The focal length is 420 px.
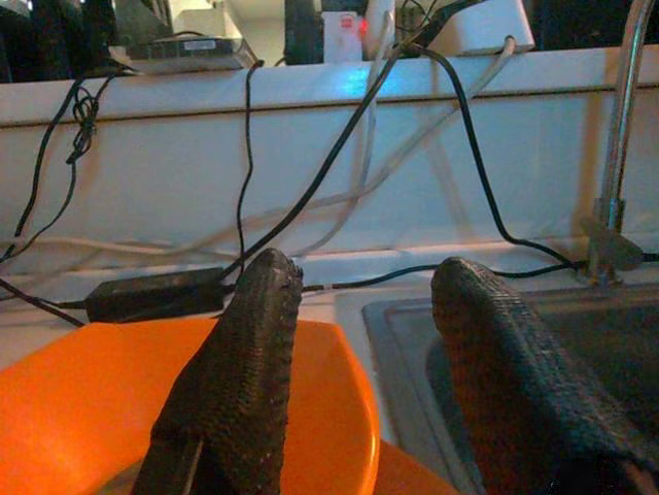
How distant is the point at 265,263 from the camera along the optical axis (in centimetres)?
9.1

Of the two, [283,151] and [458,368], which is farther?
[283,151]

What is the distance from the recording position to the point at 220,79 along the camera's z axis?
1.340 ft

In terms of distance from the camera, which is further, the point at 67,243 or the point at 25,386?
the point at 67,243

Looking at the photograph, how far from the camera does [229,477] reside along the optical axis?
5.6 cm

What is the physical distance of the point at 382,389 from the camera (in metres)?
0.292

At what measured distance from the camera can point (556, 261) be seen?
0.471 metres

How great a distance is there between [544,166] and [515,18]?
0.518ft

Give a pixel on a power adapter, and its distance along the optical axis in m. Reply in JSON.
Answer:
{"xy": [154, 294], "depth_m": 0.418}

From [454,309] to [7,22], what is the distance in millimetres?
594

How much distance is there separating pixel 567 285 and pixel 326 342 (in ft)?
1.129

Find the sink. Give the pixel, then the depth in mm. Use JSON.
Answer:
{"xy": [597, 329], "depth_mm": 407}

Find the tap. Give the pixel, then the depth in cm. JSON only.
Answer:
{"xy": [618, 144], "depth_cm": 40.5}

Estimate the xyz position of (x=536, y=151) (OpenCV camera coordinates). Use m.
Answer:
(0.221, -0.106, 0.455)

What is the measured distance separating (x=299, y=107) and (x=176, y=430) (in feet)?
1.359

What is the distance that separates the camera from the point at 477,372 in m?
0.072

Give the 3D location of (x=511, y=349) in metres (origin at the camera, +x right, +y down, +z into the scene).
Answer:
(0.027, 0.016, 0.065)

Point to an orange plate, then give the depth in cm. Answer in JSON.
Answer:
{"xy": [92, 402], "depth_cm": 22.2}

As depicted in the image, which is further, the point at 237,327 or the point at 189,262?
the point at 189,262

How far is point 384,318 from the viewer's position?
1.297ft

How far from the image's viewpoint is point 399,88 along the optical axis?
1.366 feet
